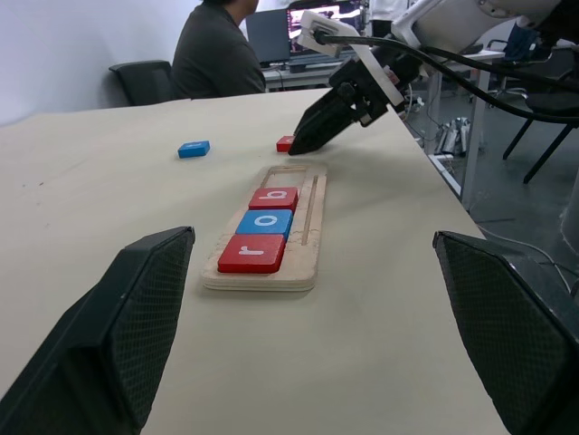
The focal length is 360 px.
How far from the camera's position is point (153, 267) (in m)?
0.074

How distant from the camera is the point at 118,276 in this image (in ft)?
0.224

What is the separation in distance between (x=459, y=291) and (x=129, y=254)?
78 millimetres

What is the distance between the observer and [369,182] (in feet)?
1.004

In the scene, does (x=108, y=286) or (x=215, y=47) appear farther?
(x=215, y=47)

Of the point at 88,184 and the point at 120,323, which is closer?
the point at 120,323

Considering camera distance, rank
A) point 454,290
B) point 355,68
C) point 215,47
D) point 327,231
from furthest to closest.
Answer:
point 215,47 → point 355,68 → point 327,231 → point 454,290

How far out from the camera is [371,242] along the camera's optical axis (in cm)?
22.4

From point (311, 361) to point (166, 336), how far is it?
8.2 cm

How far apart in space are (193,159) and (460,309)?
37.6cm

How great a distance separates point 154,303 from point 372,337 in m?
0.109

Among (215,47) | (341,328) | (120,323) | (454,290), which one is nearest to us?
(120,323)

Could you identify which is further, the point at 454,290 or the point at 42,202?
the point at 42,202

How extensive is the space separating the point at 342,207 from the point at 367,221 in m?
0.030

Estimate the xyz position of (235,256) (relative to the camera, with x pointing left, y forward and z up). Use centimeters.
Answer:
(3.0, 20.3, -2.1)

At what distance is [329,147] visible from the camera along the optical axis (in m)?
0.401

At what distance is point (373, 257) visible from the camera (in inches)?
8.23

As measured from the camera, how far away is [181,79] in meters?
0.945

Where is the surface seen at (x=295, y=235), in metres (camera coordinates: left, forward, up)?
(-0.004, 0.230, -0.010)

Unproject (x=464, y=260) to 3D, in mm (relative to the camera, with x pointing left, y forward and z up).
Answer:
(-43, 86, -10)

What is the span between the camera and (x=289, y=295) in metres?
0.186

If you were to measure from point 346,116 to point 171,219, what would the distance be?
0.189 metres

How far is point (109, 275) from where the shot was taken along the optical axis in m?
0.069
